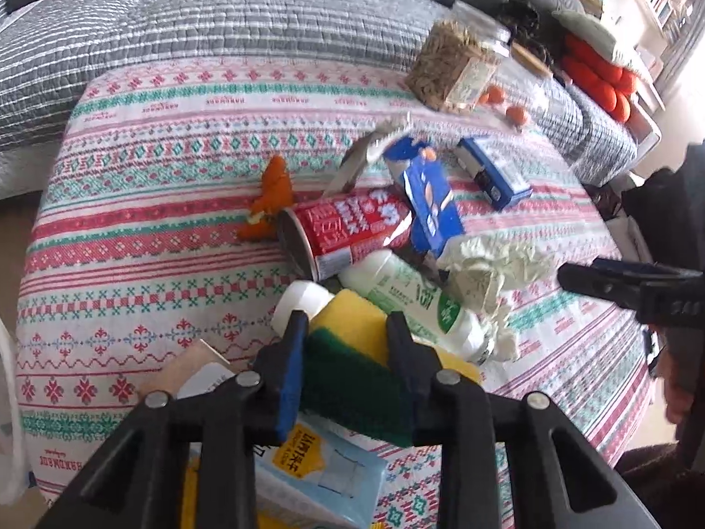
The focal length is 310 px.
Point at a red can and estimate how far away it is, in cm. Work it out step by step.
Location: (333, 233)
Edge pixels: (332, 196), (360, 259)
Span in pixels = √((360 − 332)² + (259 − 196)²) = 69 px
Actual span ≈ 4.1 cm
Depth = focal length × actual span / span in pixels = 310 × 4.1 / 69 = 18.4 cm
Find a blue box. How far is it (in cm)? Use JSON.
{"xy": [497, 176], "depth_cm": 29.1}
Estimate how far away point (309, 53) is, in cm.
35.9
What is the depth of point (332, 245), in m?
0.168
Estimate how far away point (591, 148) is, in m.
0.724
